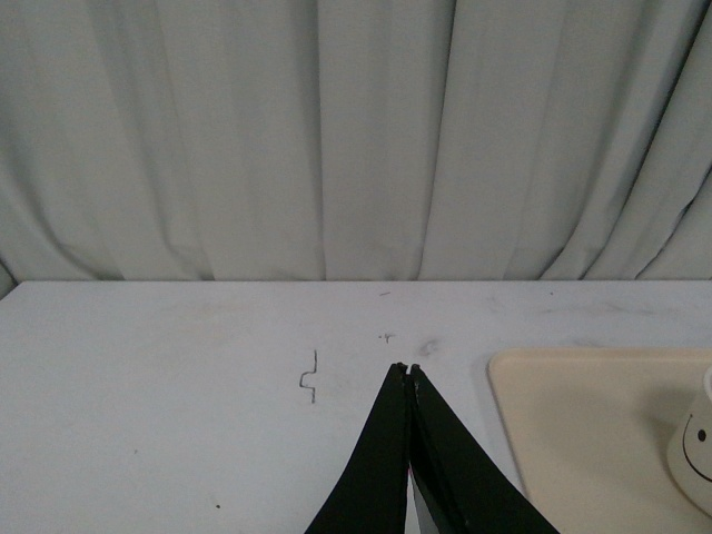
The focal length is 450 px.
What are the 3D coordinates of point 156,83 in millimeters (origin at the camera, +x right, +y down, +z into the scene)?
(-193, -183, 426)

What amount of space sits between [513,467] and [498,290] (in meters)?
0.27

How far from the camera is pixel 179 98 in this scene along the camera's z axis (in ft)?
1.38

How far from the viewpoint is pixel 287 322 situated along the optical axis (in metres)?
0.52

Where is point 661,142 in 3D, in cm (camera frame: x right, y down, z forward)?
(31.6, -13.5, 45.5)

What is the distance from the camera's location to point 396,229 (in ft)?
1.72

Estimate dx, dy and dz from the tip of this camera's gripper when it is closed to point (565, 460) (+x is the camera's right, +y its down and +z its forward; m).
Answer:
(0.162, 0.130, 0.256)

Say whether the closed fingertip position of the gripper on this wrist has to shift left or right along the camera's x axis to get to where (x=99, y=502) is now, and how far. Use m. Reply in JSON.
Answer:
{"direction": "left", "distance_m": 0.200}

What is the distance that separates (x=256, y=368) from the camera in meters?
0.45

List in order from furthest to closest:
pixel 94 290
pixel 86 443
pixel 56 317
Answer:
pixel 94 290
pixel 56 317
pixel 86 443

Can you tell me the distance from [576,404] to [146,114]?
50.1 centimetres

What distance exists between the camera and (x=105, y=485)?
1.119ft

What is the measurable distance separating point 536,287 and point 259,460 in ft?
1.34

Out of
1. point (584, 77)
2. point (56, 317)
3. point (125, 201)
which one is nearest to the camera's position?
point (584, 77)

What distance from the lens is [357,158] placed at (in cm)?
46.2

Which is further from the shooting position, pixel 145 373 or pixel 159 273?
pixel 159 273

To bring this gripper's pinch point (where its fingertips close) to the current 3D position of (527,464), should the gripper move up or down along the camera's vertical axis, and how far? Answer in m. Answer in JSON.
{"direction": "down", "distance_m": 0.132}

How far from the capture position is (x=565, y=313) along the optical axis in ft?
1.74

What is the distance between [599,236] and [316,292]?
13.97 inches

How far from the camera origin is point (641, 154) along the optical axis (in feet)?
1.56

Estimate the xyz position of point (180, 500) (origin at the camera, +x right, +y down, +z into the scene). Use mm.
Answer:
(-131, 170, 330)

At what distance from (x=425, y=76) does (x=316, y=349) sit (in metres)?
0.29

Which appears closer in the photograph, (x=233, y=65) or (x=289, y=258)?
(x=233, y=65)

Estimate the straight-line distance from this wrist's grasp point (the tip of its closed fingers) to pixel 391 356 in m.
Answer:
0.37

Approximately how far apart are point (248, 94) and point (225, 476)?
1.112 ft

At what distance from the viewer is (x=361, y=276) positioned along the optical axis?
57.9 centimetres

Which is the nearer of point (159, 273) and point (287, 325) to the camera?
point (287, 325)
